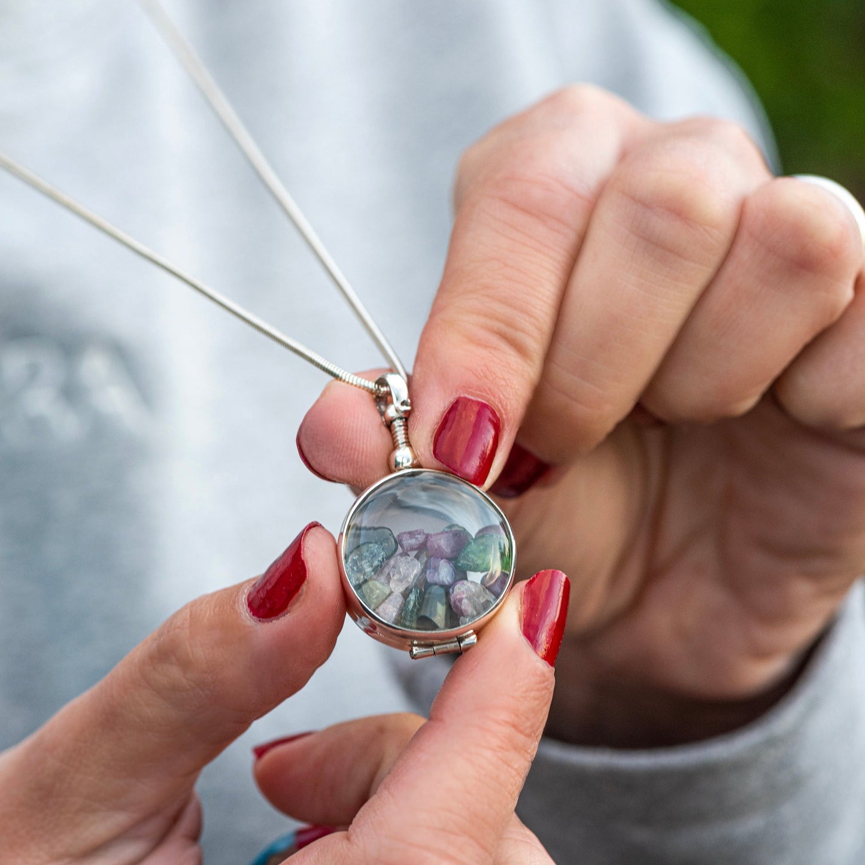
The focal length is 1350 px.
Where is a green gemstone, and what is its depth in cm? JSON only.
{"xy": [373, 538], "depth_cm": 20.3}
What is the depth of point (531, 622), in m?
0.197
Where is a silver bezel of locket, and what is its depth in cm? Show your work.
Pixel: (406, 635)
Edges: (412, 469), (422, 656)
Size in the image = √((422 - 412)² + (656 - 469)²) = 187 px
Actual size ≈ 2.8 cm
Depth = focal length × actual size / size in the image = 1350 × 2.8 / 187 = 20.2 cm
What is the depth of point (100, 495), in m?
0.303
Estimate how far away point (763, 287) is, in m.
0.222
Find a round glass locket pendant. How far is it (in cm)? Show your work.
Pixel: (425, 561)
Edges: (422, 469), (427, 654)
Size in the image = √((427 - 422)² + (654 - 469)²) = 185 px
Actual size ≈ 2.8 cm
Depth = focal length × actual size / size in the image = 1350 × 2.8 / 185 = 20.4 cm
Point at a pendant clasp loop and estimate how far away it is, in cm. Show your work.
Pixel: (396, 419)
Edges: (388, 373), (404, 468)
Size in the image = √((404 - 388)² + (468 - 373)²) = 96 px
Actual size ≈ 1.5 cm
Depth = focal length × actual size / size in the image = 1350 × 1.5 / 96 = 21.1 cm
